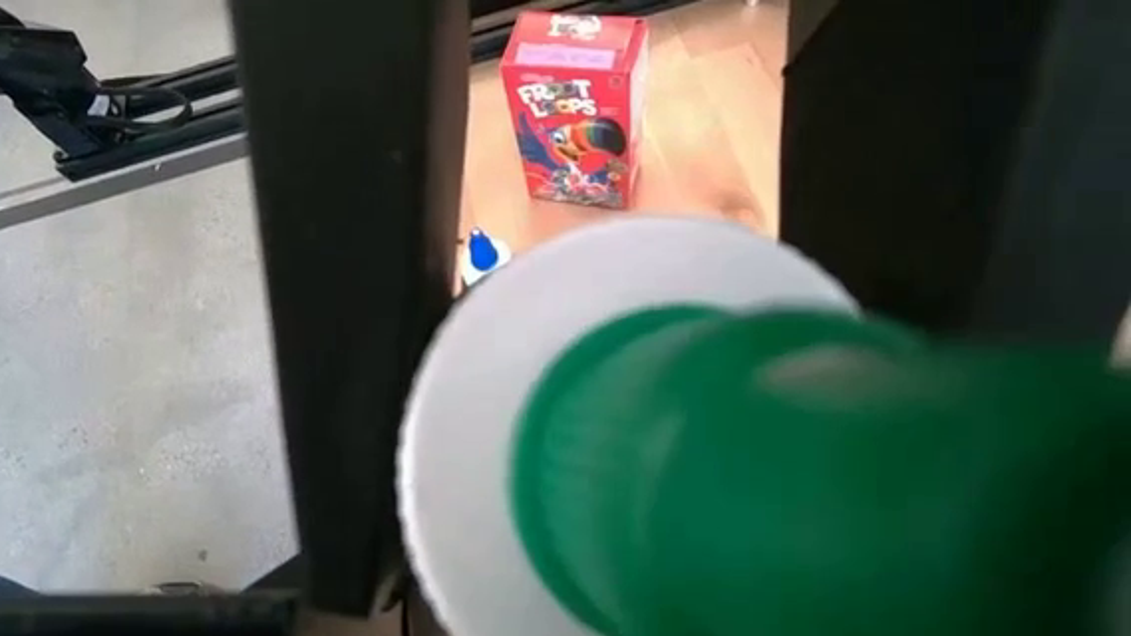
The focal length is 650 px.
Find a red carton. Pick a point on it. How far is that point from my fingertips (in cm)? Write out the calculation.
Where the fingertips would meet: pixel (554, 463), depth ≈ 10.9 cm
Red carton: pixel (577, 56), depth ≈ 34.9 cm
Ahead = object depth - fingertip depth = 34.9 - 10.9 = 24.0 cm
Right of the fingertips ≈ 3.6 cm
Down from the fingertips ≈ -17.9 cm
Total distance = sqrt(ahead^2 + right^2 + down^2) = sqrt(24.0^2 + 3.6^2 + (-17.9)^2) = 30.2 cm
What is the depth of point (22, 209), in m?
1.827
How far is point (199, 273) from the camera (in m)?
1.608
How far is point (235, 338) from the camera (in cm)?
150.5
